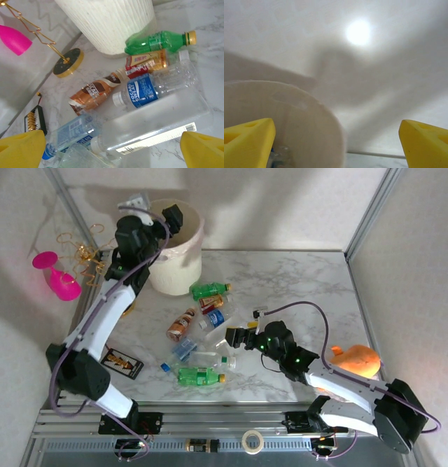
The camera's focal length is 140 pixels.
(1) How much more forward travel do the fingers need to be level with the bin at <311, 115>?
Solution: 19.2 cm.
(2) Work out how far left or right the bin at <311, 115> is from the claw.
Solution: 6.5 cm to the left.
